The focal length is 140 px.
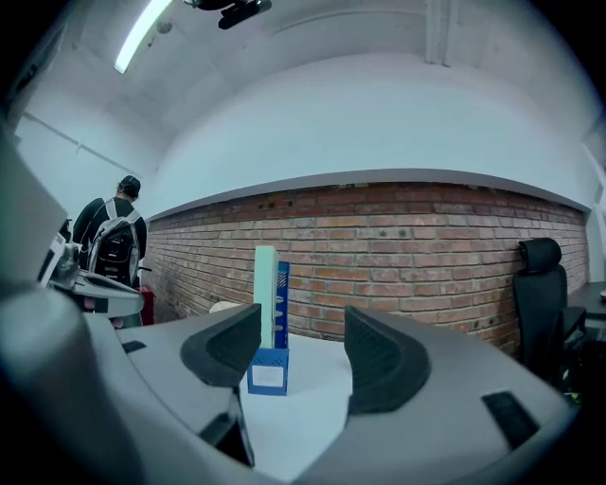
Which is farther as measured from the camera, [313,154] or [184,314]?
[184,314]

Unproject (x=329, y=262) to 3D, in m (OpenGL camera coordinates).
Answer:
(0.112, -0.100, -0.615)

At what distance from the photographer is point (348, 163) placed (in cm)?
52.3

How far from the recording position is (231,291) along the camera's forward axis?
752mm

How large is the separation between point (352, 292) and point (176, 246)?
147.9cm

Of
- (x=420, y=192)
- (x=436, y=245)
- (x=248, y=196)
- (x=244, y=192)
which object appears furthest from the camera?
(x=248, y=196)

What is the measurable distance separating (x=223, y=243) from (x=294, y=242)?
496 millimetres

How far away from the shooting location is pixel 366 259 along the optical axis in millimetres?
567

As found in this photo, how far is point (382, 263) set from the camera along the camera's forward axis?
0.543 metres

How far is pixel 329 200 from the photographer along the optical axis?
675 mm

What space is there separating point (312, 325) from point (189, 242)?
1.122m

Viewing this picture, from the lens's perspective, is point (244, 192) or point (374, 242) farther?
point (244, 192)

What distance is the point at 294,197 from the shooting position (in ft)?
2.440

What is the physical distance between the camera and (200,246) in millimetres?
935

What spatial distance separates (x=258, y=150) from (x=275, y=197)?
0.286 m

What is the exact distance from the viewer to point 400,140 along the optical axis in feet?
1.524

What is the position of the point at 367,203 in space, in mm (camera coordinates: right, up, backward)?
(294, 168, -612)

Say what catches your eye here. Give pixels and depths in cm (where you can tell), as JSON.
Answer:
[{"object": "holder", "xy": [270, 368]}, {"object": "folder", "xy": [264, 294], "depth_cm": 26.4}]
